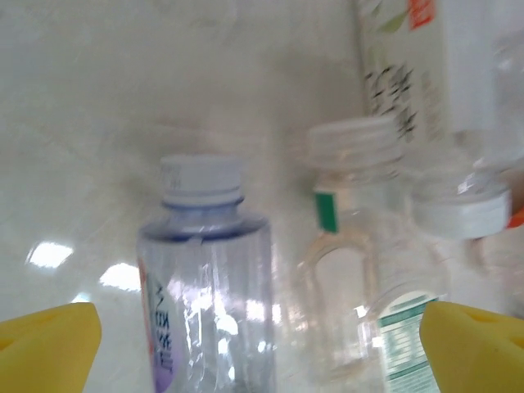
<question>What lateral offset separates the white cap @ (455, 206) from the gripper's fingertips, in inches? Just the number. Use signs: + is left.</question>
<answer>-3.5</answer>
